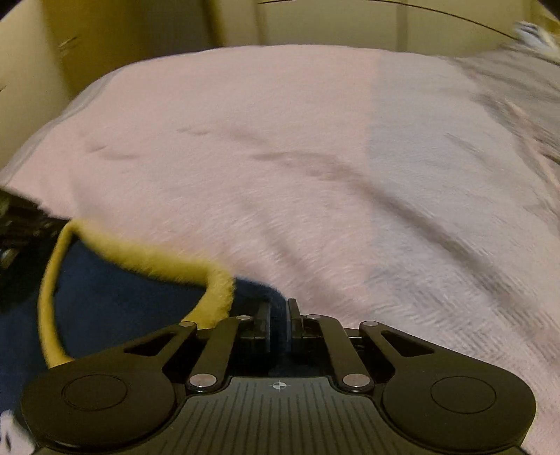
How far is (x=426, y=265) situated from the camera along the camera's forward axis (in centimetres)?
14.9

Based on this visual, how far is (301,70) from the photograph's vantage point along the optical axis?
1.281ft

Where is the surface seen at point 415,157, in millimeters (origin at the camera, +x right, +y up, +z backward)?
(124, 82, -210)

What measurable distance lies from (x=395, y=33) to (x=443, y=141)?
1390 mm

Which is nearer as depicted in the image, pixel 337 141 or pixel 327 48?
pixel 337 141

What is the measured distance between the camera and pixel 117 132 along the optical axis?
1.154 feet

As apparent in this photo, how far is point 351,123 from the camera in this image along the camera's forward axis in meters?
0.26

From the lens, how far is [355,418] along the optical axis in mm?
46

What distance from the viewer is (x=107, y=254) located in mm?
166

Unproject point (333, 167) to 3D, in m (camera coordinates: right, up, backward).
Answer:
(0.045, 0.067, -0.213)

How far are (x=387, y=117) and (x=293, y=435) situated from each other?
1.014ft

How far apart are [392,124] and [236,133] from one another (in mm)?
171

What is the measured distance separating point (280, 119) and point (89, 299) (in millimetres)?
258

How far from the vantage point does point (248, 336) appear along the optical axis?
9.1 centimetres

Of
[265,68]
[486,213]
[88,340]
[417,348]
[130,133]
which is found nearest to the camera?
[417,348]

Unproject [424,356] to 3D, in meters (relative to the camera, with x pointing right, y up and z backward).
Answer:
(0.042, -0.032, -0.064)

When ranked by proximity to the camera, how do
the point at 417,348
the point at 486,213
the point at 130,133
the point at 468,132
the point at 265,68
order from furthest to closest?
the point at 265,68, the point at 130,133, the point at 468,132, the point at 486,213, the point at 417,348

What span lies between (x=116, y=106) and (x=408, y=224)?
62.3 centimetres

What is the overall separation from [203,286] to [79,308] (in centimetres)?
10.1

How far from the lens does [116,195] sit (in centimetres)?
23.9

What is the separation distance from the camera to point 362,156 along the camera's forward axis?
0.22 meters

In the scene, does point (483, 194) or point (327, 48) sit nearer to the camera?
point (483, 194)

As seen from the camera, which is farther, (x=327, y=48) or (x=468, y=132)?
(x=327, y=48)
